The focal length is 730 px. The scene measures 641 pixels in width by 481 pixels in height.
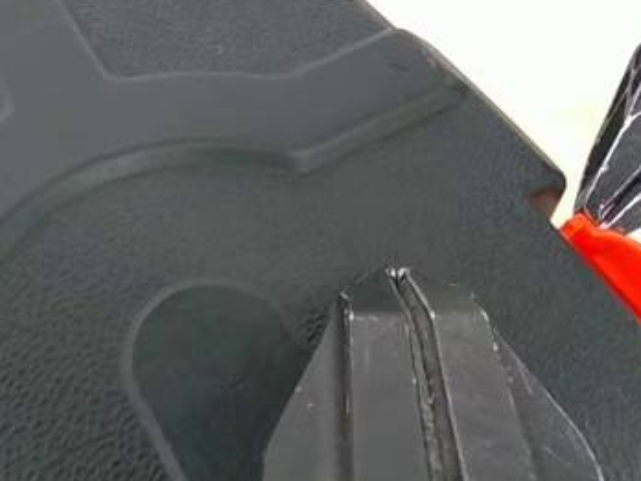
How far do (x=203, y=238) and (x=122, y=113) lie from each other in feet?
0.09

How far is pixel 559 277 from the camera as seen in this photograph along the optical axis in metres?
0.11

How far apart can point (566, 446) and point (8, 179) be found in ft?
0.29

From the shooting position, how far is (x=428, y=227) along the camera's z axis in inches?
4.66

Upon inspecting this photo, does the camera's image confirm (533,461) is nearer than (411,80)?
Yes

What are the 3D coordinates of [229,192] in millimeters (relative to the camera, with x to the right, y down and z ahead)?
(-14, -8, 118)

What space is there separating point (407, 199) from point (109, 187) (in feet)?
0.16

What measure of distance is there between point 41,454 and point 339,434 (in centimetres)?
4.3

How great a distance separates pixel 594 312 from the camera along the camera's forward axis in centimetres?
11.2

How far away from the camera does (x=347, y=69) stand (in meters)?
0.14

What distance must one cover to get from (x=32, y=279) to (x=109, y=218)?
0.048ft

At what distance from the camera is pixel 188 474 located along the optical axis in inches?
3.47

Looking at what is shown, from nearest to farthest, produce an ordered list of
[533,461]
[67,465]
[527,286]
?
[533,461] → [67,465] → [527,286]

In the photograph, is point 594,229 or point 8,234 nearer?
point 8,234

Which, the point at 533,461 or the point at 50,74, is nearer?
the point at 533,461

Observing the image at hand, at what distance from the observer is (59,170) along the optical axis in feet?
0.37

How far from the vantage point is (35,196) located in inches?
4.33

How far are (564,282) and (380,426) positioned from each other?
0.202 feet

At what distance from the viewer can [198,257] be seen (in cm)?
11.0

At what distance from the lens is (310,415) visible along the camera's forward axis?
0.225 ft

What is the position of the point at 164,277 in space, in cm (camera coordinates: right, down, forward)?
(-2.2, 0.5, 10.6)

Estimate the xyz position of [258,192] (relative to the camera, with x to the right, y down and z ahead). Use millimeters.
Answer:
(-10, -8, 119)

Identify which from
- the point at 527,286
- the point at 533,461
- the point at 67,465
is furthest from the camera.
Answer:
the point at 527,286
